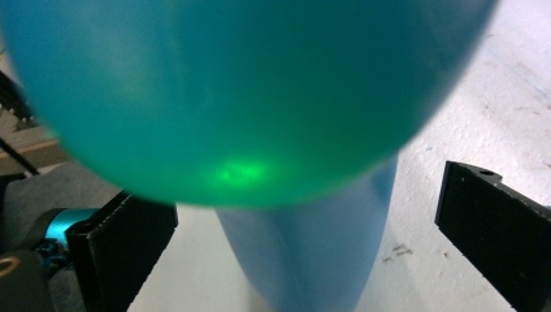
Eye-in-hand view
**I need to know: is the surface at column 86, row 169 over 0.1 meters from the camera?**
Yes

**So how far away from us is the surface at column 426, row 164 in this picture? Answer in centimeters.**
Around 17.3 centimeters

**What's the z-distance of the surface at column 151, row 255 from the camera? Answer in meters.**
Around 0.082 meters

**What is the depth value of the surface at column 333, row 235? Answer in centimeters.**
Around 14.2 centimeters

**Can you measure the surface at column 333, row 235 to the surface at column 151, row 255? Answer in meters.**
Around 0.089 meters

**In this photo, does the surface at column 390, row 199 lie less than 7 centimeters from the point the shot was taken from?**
No

